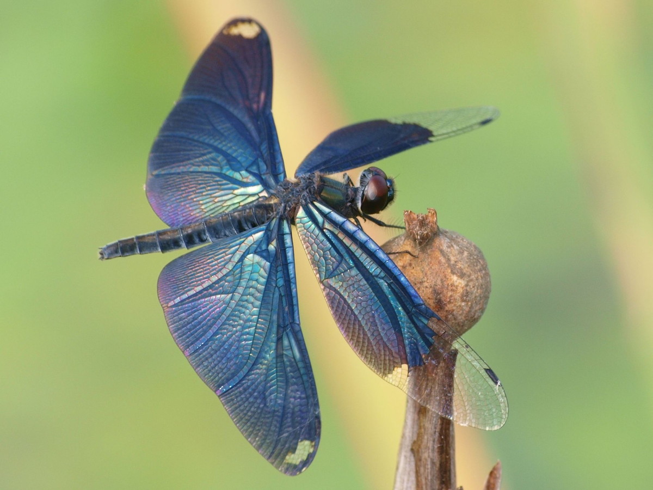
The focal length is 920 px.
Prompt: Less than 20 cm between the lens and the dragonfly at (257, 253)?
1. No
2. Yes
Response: 2. Yes

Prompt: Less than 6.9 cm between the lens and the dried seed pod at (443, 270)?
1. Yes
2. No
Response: 2. No

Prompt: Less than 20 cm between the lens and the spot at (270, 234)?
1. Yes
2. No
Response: 1. Yes

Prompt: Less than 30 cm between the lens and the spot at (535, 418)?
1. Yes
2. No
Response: 1. Yes

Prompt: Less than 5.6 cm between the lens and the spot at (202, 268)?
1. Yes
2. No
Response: 2. No

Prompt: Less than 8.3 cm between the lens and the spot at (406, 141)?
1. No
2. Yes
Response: 1. No

